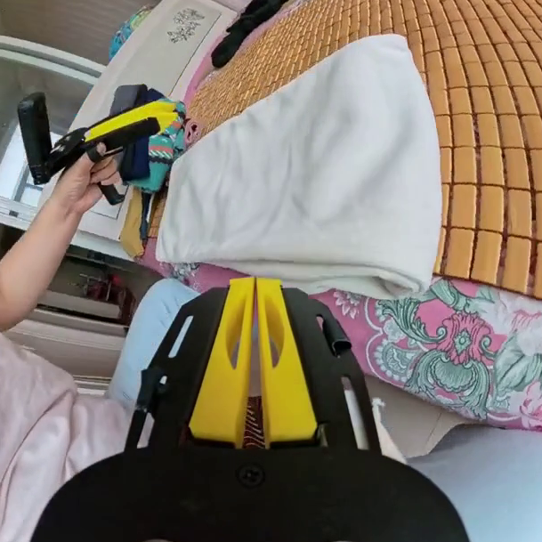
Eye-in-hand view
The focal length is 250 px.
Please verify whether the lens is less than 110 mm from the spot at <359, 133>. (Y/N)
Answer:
N
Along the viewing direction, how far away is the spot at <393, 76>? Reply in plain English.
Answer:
The distance from the camera to the spot at <393, 76> is 232 mm.
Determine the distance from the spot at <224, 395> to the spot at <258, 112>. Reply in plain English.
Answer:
The actual distance between the spot at <224, 395> and the spot at <258, 112> is close to 451 mm.
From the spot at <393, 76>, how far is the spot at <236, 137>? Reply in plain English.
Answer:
distance from the spot at <393, 76> to the spot at <236, 137> is roughly 287 mm
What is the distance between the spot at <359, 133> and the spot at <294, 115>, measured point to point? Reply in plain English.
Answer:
Measured in 3D, the distance from the spot at <359, 133> to the spot at <294, 115> is 140 mm.
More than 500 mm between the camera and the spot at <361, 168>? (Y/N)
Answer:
N
